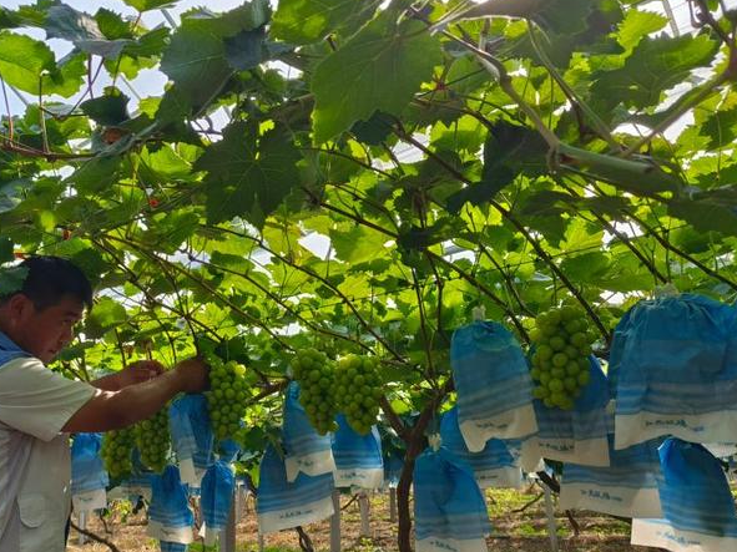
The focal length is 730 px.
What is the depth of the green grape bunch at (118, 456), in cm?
344.5
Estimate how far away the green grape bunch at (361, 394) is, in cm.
257.8
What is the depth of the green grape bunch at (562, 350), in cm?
191.5
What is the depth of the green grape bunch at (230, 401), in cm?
268.8
